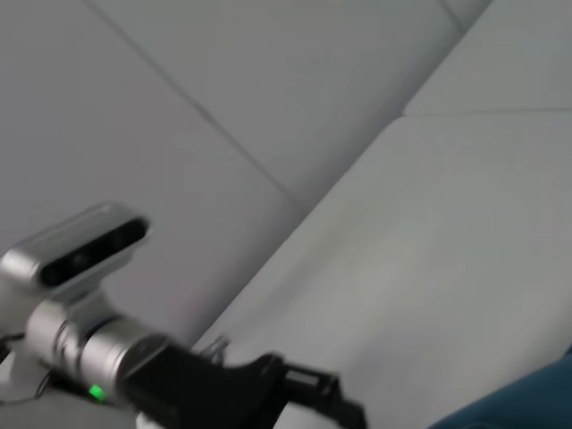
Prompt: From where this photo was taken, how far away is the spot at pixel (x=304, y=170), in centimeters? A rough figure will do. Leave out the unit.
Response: 86

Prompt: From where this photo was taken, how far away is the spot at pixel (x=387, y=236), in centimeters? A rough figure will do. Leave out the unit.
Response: 62

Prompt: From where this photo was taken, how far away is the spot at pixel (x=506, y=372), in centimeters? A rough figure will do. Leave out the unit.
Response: 38

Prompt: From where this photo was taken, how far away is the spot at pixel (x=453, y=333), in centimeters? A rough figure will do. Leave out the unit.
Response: 44

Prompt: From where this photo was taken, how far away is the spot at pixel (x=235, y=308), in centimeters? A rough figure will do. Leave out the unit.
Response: 78

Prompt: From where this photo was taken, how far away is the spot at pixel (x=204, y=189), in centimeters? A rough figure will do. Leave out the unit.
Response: 82

